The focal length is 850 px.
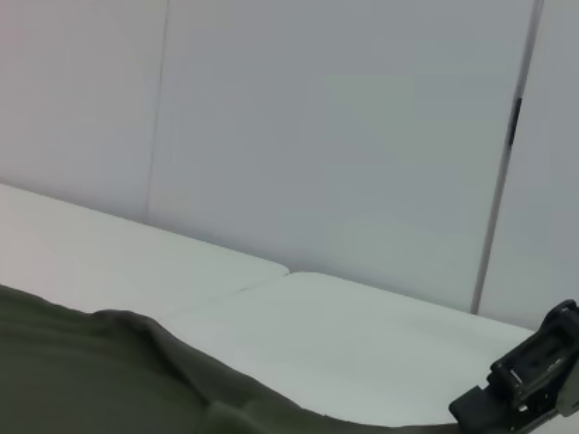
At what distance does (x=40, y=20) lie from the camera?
997 millimetres

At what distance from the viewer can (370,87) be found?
32.68 inches

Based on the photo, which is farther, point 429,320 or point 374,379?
point 429,320

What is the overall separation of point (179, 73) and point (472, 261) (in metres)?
0.37

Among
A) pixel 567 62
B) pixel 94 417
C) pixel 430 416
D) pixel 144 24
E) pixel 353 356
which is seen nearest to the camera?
pixel 94 417

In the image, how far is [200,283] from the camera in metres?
0.77

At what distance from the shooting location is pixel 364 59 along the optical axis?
0.83m

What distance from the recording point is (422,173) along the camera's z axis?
2.684ft

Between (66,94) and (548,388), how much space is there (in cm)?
69.1

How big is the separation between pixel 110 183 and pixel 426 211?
37.6cm

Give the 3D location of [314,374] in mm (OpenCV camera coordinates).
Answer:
(17, 109, 590)

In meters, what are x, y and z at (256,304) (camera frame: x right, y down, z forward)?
(-0.028, 0.075, 0.730)

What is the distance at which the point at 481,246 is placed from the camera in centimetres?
80.2

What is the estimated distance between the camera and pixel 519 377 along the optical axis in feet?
1.55

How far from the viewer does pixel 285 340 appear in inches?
25.66

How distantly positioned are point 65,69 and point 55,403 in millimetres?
592

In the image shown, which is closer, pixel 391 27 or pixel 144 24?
pixel 391 27

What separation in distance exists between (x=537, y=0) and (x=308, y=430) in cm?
47.0

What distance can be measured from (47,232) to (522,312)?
467 mm

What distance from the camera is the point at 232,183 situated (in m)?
0.91

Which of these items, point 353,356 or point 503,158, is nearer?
point 353,356

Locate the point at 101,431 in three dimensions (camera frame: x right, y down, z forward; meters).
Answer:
(-0.099, 0.114, 0.456)

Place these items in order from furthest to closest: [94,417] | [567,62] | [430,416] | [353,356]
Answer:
[567,62]
[353,356]
[430,416]
[94,417]
